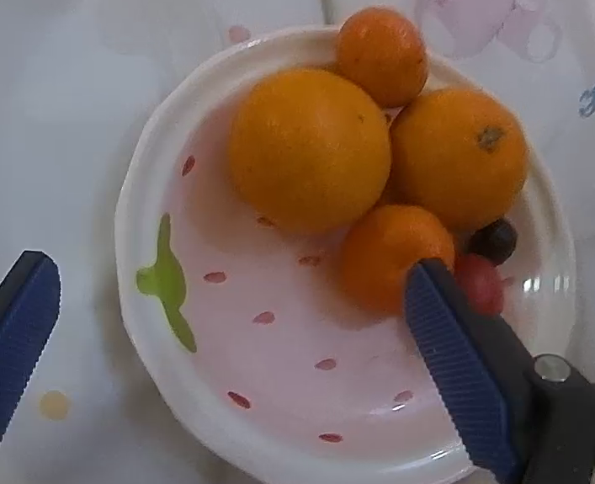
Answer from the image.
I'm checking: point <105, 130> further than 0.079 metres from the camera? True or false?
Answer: true
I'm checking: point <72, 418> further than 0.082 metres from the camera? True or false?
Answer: true
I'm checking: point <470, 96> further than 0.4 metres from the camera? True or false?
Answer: false
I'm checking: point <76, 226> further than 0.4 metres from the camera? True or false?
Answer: false
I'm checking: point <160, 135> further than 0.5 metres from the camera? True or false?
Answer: false
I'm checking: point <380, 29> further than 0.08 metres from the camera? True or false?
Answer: true
